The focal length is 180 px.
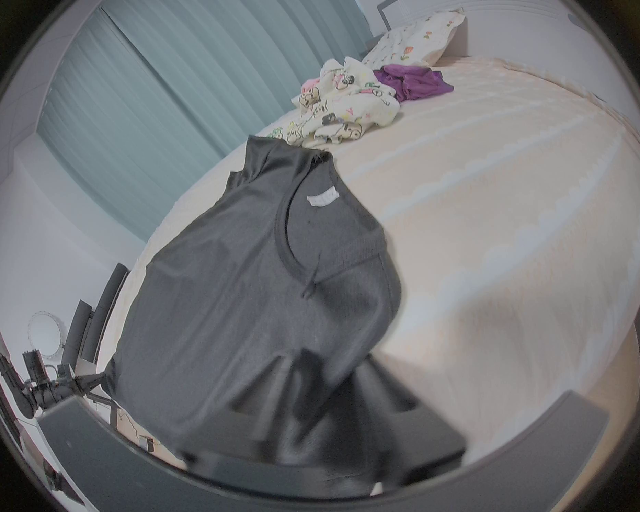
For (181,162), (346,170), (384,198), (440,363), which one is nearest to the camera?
(440,363)

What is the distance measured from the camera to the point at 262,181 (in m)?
0.274

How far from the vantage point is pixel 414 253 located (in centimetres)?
10.1

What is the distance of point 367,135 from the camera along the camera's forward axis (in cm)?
22.4

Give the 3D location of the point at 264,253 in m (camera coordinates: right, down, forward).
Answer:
(-0.053, -0.003, 0.168)

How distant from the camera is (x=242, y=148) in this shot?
31.95 inches

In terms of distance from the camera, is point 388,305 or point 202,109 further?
point 202,109

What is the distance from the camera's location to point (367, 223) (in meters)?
0.128

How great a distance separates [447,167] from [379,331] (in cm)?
14.7

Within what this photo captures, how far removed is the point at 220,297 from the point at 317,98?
0.413 meters

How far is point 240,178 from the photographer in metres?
0.331

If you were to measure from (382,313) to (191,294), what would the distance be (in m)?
0.267

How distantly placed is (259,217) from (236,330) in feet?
0.434

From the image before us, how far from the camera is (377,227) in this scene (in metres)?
0.126

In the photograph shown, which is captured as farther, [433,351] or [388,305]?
[388,305]

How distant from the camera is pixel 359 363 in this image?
91mm

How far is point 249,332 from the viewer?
0.483ft

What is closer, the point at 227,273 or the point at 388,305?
the point at 388,305

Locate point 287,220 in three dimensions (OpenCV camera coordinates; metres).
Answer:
(-0.034, -0.037, 0.183)

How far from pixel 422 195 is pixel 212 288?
256 millimetres

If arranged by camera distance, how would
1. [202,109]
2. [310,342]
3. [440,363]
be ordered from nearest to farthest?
[440,363]
[310,342]
[202,109]

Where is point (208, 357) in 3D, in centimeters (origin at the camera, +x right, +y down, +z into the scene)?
(-11.7, 10.7, 15.2)

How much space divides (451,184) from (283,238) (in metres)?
0.151
